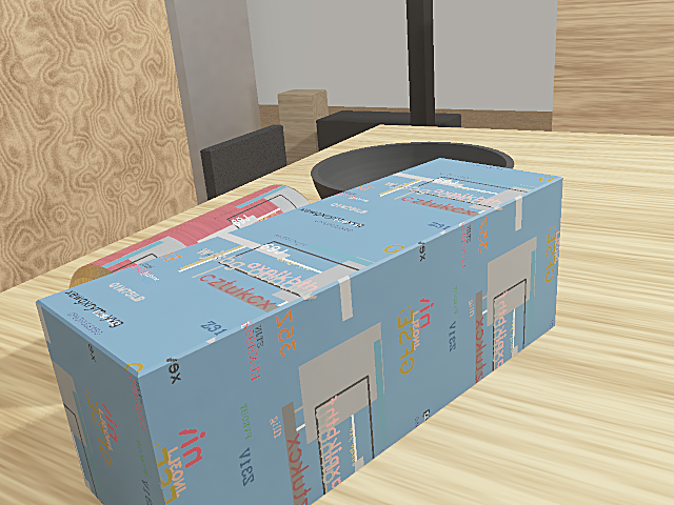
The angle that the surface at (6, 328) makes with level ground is 0 degrees.
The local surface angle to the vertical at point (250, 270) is 90 degrees.
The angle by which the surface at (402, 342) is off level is 90 degrees.
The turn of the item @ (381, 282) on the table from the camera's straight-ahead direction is 48 degrees.
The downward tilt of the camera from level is 22 degrees.
